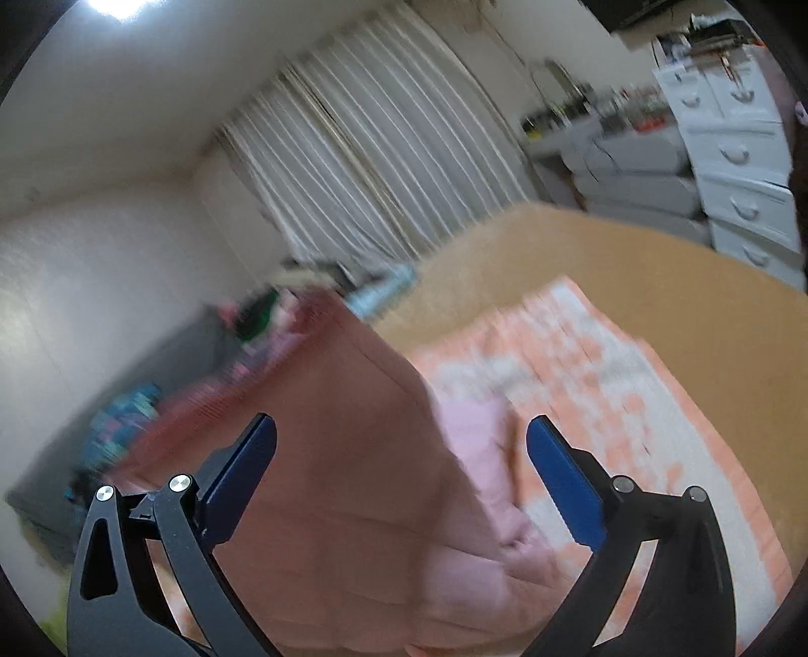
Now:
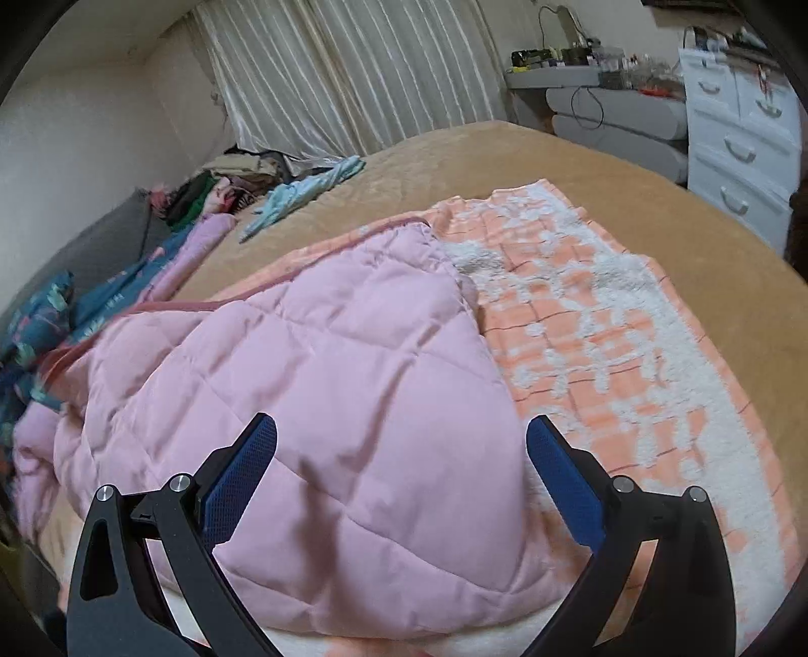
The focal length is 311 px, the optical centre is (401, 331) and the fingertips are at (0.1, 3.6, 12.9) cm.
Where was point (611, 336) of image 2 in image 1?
[610, 420]
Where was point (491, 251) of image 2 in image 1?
[523, 364]
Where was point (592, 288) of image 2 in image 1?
[599, 383]
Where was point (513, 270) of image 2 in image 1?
[539, 378]
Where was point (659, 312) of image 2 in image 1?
[650, 390]
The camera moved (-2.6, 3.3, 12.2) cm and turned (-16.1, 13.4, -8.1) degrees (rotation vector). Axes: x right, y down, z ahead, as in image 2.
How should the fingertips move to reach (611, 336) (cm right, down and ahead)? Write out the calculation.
Same point in image 1: (610, 420)
Lens distortion: too large to triangulate
Depth by eye ≈ 21.1 cm
Right of the camera ≈ 17.1 cm
Down from the camera ≈ 0.4 cm
From the fingertips = (right, down, depth) − fingertips = (17.1, 0.4, 21.1) − (0.1, 3.6, 12.9) = (17.0, -3.2, 8.2) cm
Is that point where the fingertips would close? no
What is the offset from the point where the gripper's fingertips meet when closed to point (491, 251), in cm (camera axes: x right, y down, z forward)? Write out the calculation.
Same point in image 1: (523, 364)
Lens distortion: too large to triangulate
Depth by eye ≈ 33.6 cm
Right of the camera ≈ 10.3 cm
Down from the camera ≈ -9.2 cm
From the fingertips = (right, down, depth) − fingertips = (10.3, -9.2, 33.6) − (0.1, 3.6, 12.9) = (10.2, -12.8, 20.7) cm
Is that point where the fingertips would close? no
